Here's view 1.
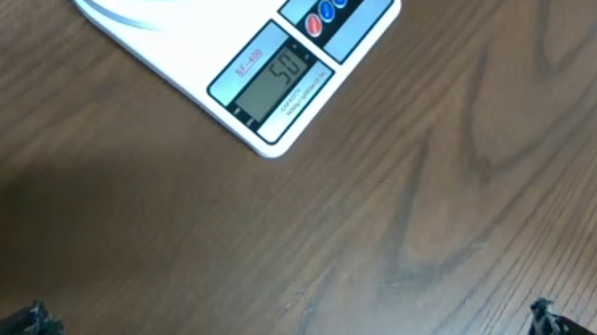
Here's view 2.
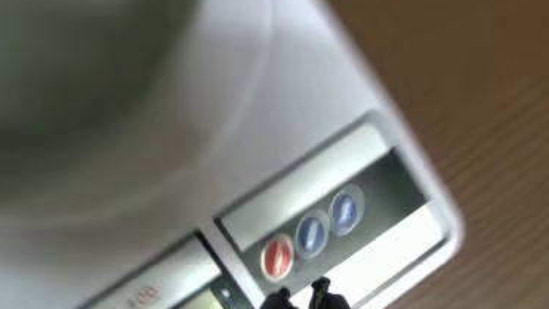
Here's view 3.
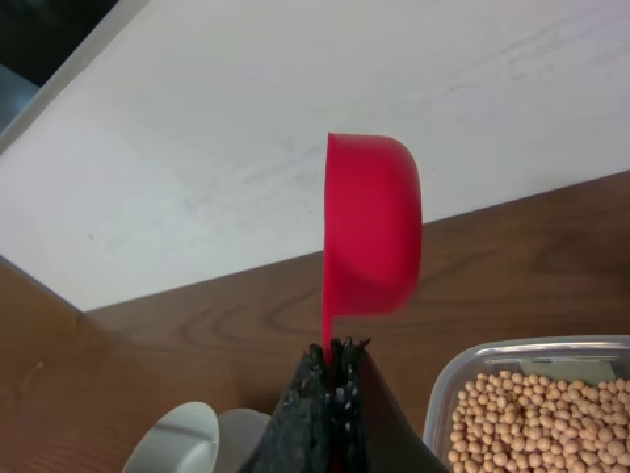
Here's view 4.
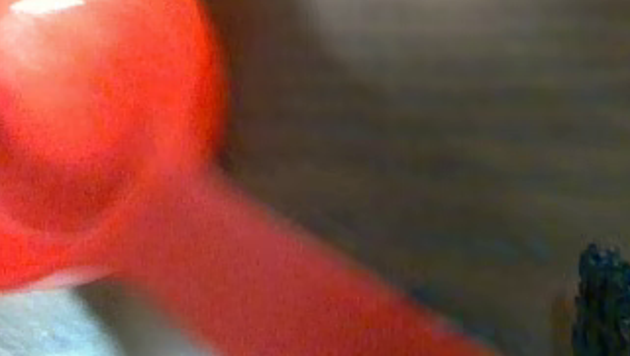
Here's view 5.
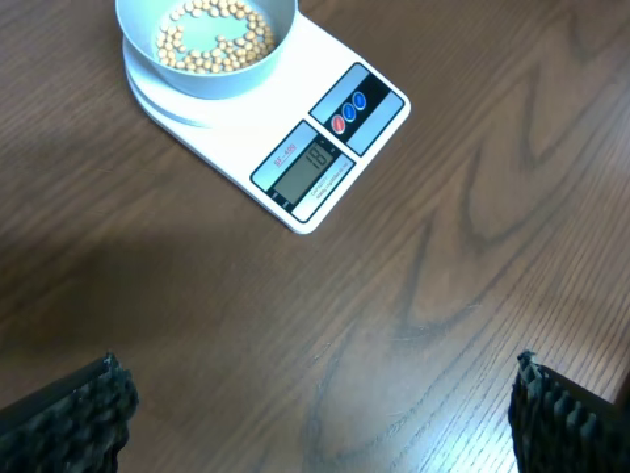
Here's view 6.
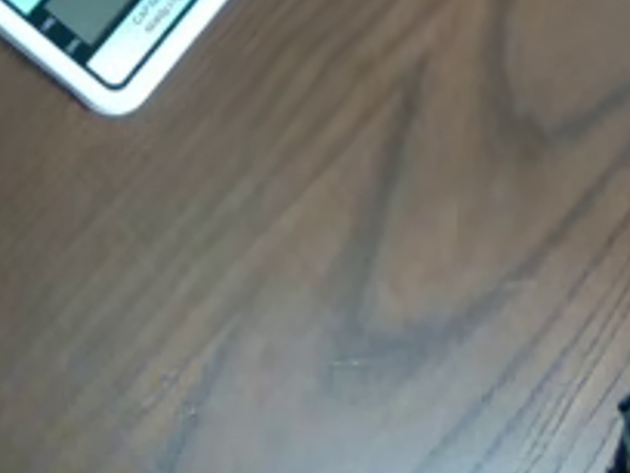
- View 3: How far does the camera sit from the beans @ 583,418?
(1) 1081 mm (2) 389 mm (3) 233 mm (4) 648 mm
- (3) 233 mm
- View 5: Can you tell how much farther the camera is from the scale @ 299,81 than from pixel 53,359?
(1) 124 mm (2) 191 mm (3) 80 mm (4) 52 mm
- (4) 52 mm
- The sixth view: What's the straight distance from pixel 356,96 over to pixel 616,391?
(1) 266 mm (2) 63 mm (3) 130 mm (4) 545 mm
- (3) 130 mm
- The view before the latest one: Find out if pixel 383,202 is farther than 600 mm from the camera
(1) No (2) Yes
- (1) No
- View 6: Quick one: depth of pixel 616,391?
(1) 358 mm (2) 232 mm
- (1) 358 mm
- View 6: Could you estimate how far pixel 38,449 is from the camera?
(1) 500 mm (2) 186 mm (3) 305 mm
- (3) 305 mm
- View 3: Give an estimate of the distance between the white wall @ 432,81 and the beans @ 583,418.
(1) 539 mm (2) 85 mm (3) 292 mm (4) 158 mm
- (3) 292 mm
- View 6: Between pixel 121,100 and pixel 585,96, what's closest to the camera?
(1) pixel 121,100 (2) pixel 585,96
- (1) pixel 121,100
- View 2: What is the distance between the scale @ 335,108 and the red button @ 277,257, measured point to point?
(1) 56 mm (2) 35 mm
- (1) 56 mm
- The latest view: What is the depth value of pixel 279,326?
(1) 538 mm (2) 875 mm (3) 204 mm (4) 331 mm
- (4) 331 mm
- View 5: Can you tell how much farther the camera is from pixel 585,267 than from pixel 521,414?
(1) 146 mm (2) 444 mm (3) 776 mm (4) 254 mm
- (4) 254 mm
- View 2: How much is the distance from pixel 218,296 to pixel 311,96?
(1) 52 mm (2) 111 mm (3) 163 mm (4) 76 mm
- (4) 76 mm
